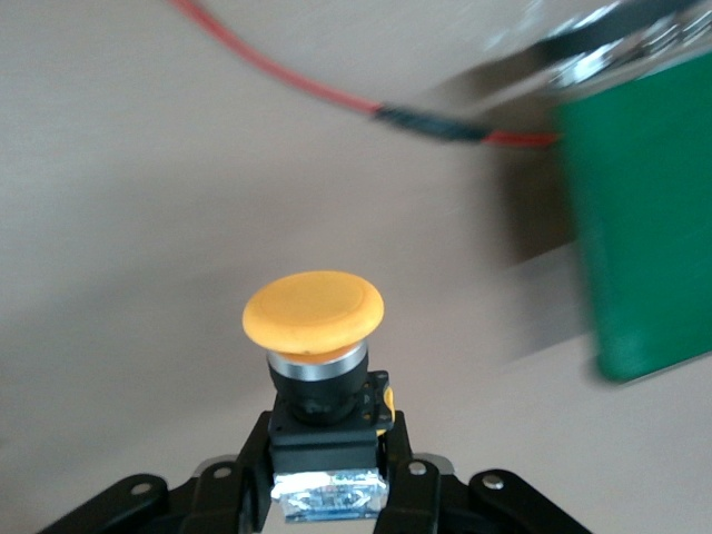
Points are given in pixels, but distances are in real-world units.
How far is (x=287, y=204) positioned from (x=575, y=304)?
0.652 feet

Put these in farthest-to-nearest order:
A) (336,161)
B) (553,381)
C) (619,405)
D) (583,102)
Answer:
(619,405) → (553,381) → (336,161) → (583,102)

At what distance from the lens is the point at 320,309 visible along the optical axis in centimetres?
11.6

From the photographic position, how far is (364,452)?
12.6 centimetres

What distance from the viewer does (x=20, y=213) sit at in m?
0.22

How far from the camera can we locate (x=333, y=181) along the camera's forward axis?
0.23 metres

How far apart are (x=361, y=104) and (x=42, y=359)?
0.23 metres

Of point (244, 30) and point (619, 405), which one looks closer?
point (244, 30)

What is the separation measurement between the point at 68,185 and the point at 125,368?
0.11 m

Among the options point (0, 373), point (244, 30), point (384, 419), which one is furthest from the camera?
point (0, 373)

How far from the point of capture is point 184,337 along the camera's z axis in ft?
0.84

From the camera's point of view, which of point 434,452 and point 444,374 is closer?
point 444,374

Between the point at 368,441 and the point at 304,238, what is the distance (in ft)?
0.46

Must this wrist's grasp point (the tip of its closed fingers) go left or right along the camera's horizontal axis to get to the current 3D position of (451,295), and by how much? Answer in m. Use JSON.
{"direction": "right", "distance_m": 0.068}

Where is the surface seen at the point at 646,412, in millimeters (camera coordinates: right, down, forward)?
(227, 111, 337)

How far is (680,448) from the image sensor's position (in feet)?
1.18

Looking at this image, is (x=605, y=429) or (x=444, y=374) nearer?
(x=444, y=374)

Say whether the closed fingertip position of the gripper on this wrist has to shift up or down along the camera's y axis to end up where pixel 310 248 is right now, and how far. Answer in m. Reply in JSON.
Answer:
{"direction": "up", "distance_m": 0.075}

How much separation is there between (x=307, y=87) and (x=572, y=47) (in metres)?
0.12

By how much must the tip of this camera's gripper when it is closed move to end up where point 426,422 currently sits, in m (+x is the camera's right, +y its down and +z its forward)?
(0.058, 0.046, 0.144)

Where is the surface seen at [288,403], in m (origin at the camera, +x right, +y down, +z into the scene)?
(-0.021, 0.039, 0.128)

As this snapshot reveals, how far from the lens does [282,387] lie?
0.403ft

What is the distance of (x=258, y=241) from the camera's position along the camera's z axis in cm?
24.0

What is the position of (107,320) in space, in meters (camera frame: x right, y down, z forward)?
(-0.144, 0.028, 0.245)

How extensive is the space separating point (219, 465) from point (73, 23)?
198 mm

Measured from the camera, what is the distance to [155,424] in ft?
0.91

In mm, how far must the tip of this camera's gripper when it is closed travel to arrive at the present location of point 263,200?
128
